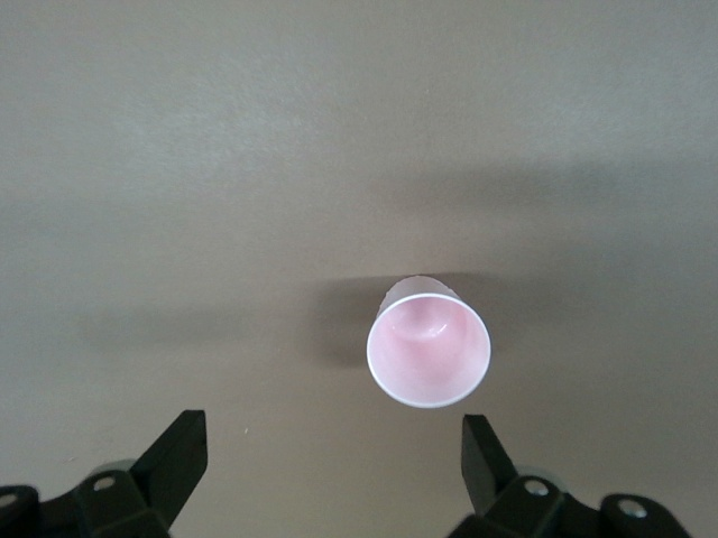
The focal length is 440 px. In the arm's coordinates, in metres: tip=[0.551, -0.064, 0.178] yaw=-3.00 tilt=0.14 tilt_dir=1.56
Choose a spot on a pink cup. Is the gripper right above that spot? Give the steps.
Pink cup: pixel (427, 344)
Where the gripper would land: (354, 298)
Gap right in the image: about 0.058 m
Gap up in the image: about -0.037 m
Image right, in the arm's axes = (cos(yaw), sin(yaw)) = (cos(-3.00), sin(-3.00)) = (-0.990, -0.141)
Image up, in the arm's axes = (-sin(yaw), cos(yaw)) = (0.141, -0.990)
Move = gap right * image right + gap up * image up = 0.058 * (-0.990, -0.141) + (-0.037) * (0.141, -0.990) = (-0.063, 0.028) m
Target = tip + move = (0.551, -0.064) + (-0.063, 0.028) = (0.488, -0.036) m
Distance to move = sqrt((-0.063)^2 + 0.028^2) = 0.069 m
Lined up (within 0.02 m)? 0.069 >= 0.02, so no
